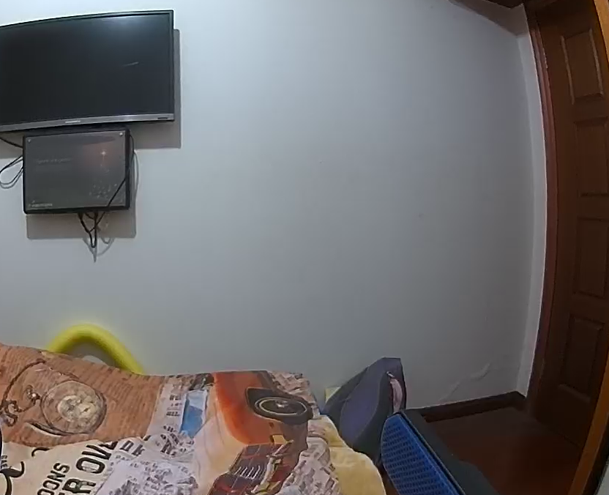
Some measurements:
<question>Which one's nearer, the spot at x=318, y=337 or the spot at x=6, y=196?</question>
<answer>spot at x=6, y=196</answer>
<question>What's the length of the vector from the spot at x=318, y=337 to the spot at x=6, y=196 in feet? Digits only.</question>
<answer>4.3</answer>
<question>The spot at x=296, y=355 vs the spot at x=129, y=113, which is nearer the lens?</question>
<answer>spot at x=129, y=113</answer>
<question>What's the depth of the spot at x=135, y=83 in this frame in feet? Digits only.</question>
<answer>4.7</answer>
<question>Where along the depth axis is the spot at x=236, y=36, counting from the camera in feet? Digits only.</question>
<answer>5.2</answer>
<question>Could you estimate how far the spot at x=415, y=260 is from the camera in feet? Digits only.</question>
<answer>6.1</answer>
